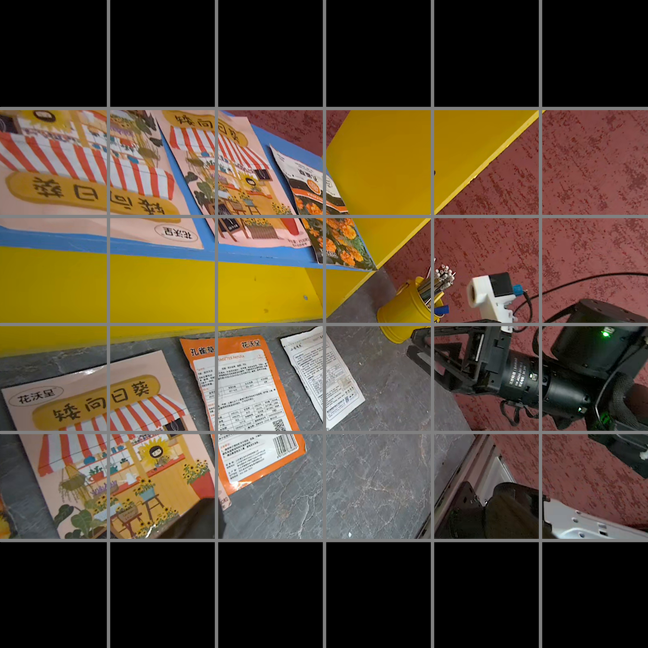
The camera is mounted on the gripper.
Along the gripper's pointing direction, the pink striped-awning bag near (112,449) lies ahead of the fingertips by 4.8 inches.
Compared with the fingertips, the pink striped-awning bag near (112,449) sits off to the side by 8.5 inches left.
